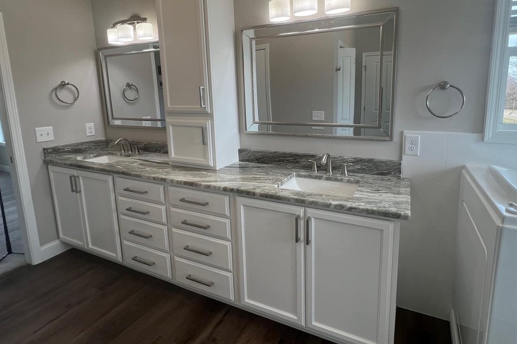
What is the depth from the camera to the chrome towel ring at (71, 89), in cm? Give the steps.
Edges: (52, 92), (79, 92)
Physical size across the line of sight ≈ 25.7 cm
Size in the image = 79 − 52 = 27 px
Focal length ≈ 270 px
Depth = focal length × physical size / size in the image = 270 × 25.7 / 27 = 257.0 cm
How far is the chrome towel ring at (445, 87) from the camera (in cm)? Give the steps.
Edges: (424, 100), (466, 100)
Physical size across the line of sight ≈ 23.5 cm
Size in the image = 466 − 424 = 42 px
Depth = focal length × physical size / size in the image = 270 × 23.5 / 42 = 151.1 cm
